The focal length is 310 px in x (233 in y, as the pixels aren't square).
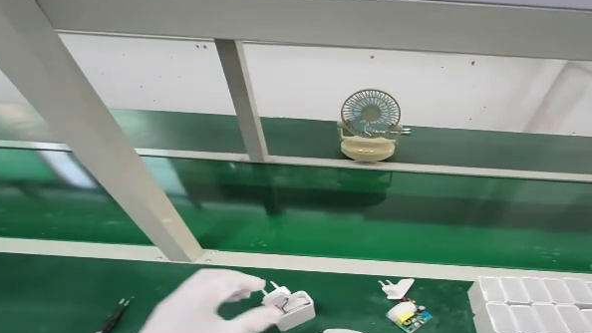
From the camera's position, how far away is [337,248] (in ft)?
5.392

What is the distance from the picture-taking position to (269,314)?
0.252 meters

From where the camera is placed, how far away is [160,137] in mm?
1611

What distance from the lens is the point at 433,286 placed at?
0.436m

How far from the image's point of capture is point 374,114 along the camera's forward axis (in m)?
0.849

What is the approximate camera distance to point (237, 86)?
78.6 cm

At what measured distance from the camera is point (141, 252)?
0.567 m

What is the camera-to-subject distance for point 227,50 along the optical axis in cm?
75.0
